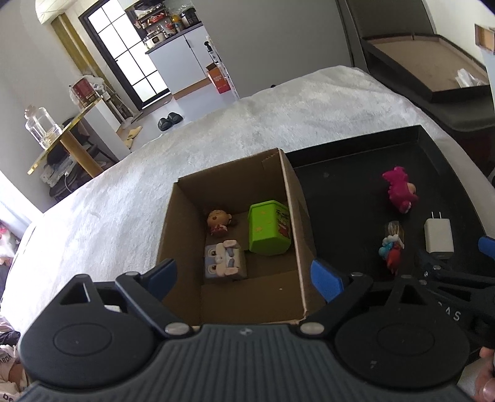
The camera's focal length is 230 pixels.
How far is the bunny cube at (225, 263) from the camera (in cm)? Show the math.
Real size ≈ 4.5 cm
Opposite edges: (225, 240), (225, 278)
Size in pixels = 278 - 240 = 38 px
Distance = focal length · real size / size in pixels = 230 · 4.5 / 38 = 27.2 cm
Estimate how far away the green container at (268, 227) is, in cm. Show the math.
Real size ≈ 6.6 cm
Opposite edges: (268, 200), (270, 255)
Size in pixels = √((270 - 268)² + (255 - 200)²) = 55 px
Distance = focal length · real size / size in pixels = 230 · 6.6 / 55 = 27.6 cm
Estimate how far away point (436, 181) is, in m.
0.250
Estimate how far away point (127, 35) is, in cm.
209.2
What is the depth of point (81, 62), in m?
2.055
